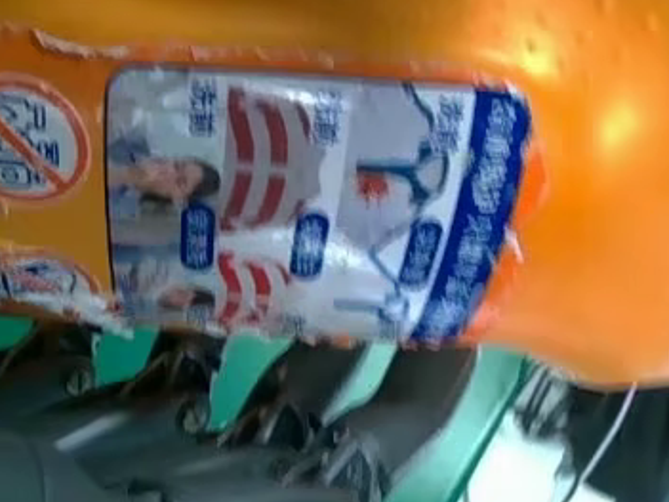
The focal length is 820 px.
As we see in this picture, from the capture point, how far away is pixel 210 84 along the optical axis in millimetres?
107

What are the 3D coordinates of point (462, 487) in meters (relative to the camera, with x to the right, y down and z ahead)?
(0.100, 0.186, 0.648)

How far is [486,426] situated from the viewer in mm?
653

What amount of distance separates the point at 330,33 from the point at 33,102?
40mm

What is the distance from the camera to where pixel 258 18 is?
108 millimetres

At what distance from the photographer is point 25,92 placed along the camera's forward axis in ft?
0.35

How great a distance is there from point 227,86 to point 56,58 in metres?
0.02

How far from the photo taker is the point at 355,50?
4.24 inches

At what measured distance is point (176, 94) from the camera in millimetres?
107

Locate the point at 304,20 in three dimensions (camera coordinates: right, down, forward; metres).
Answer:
(-0.004, -0.030, 0.108)

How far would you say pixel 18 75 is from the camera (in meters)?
0.11

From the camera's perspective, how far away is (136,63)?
0.348ft

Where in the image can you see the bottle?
(639,111)
